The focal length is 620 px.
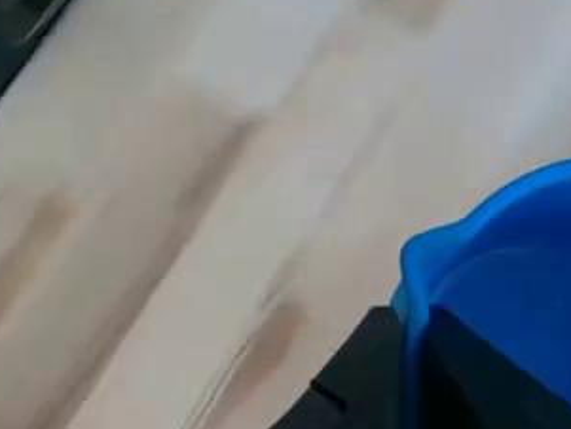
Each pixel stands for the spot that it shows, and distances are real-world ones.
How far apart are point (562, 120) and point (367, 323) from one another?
209 mm

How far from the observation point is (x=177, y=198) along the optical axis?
258 millimetres

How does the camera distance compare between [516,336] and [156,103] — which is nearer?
[516,336]

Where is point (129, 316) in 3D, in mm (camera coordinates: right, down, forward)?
(-61, 41, 252)

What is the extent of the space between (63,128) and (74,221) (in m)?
0.04

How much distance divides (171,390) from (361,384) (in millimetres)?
189

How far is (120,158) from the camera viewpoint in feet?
0.85

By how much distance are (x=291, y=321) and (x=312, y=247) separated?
3.2 centimetres

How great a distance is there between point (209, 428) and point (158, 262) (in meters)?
0.07

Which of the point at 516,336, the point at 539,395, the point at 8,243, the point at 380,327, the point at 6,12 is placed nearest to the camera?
the point at 539,395

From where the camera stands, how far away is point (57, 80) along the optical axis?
0.866 ft

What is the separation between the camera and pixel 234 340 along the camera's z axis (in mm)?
251

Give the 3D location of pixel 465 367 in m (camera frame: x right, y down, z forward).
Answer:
(0.023, 0.020, 0.078)

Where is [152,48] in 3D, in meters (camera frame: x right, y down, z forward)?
(-0.055, -0.069, 0.266)

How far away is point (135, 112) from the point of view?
0.862 feet

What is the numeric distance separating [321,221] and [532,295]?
13.1cm

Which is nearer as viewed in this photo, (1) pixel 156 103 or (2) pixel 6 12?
(2) pixel 6 12

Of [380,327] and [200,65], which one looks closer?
[380,327]

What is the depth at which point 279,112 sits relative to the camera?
0.26m

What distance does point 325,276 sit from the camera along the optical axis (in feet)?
0.83

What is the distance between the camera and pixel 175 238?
0.840 ft

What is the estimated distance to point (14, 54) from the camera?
0.26m

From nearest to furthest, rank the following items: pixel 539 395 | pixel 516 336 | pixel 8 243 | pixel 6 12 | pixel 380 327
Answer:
1. pixel 539 395
2. pixel 380 327
3. pixel 516 336
4. pixel 6 12
5. pixel 8 243
